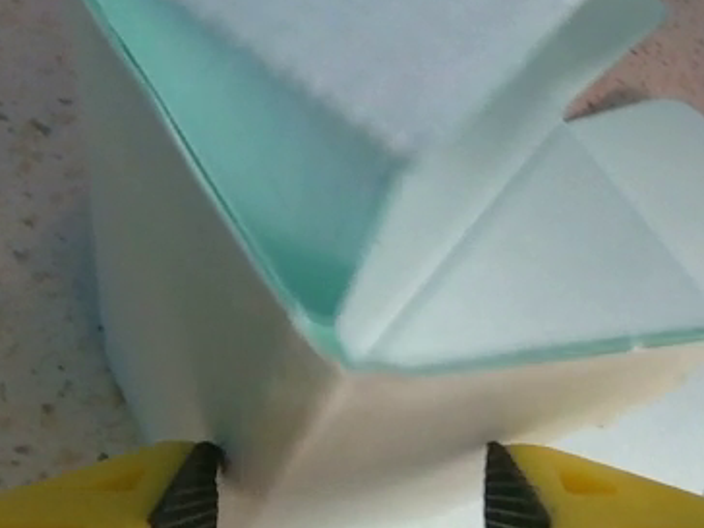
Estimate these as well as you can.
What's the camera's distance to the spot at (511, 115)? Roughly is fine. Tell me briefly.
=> The depth of the spot at (511, 115) is 22cm.
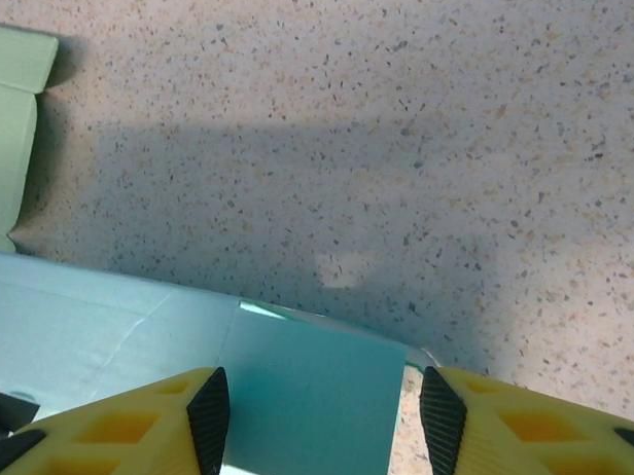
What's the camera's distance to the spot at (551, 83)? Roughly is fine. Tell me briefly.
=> The depth of the spot at (551, 83) is 18cm.
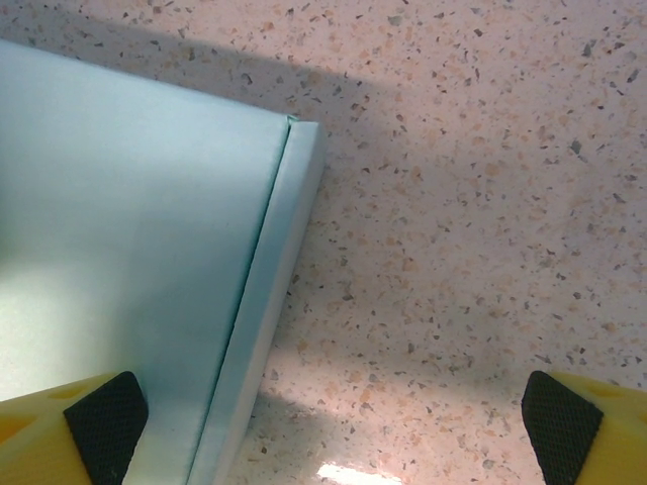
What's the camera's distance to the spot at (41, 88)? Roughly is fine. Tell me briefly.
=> The depth of the spot at (41, 88) is 9cm.
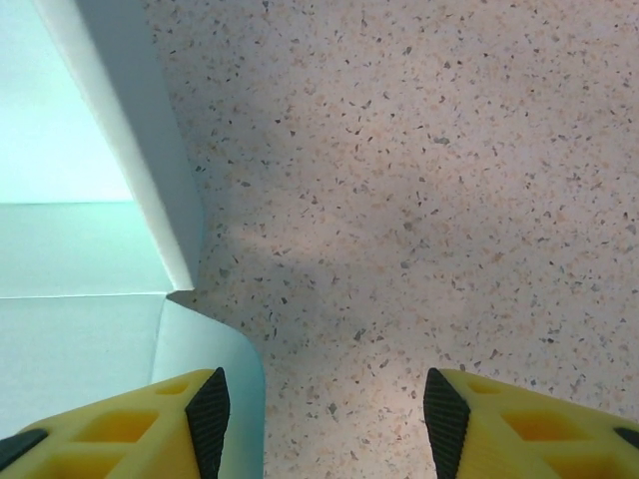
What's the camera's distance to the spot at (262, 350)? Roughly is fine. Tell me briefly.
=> The depth of the spot at (262, 350) is 16cm.
